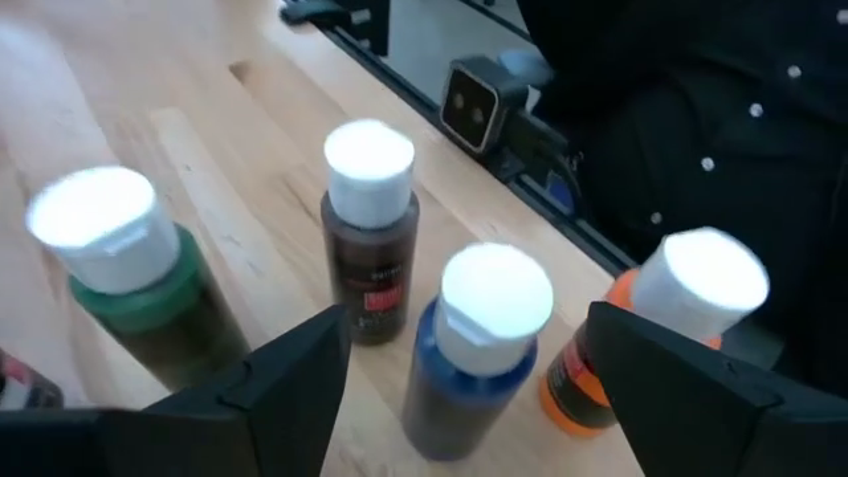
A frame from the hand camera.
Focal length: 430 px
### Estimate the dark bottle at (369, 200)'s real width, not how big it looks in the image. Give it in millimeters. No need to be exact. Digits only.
30

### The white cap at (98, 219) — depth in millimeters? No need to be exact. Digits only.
104

